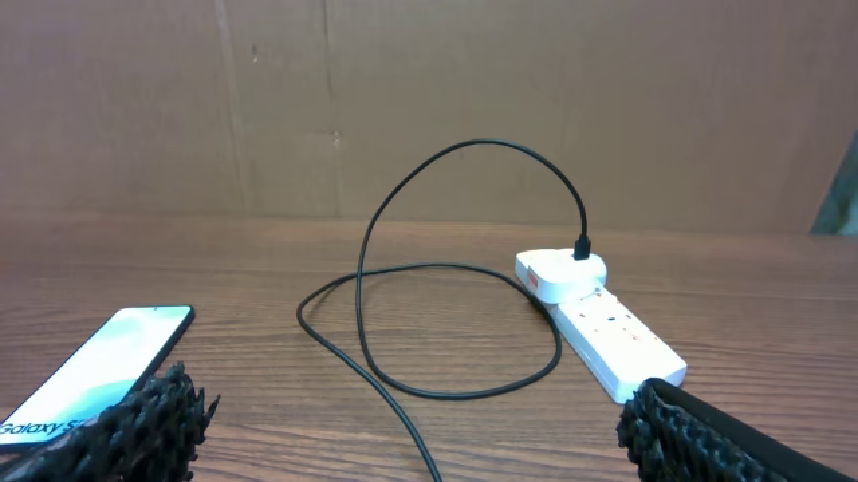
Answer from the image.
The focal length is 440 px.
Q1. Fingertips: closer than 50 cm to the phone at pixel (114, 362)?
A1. Yes.

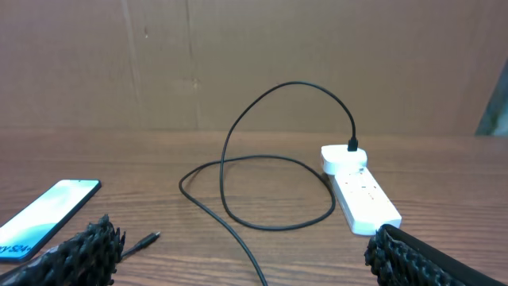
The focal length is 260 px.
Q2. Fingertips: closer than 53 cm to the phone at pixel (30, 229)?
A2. Yes.

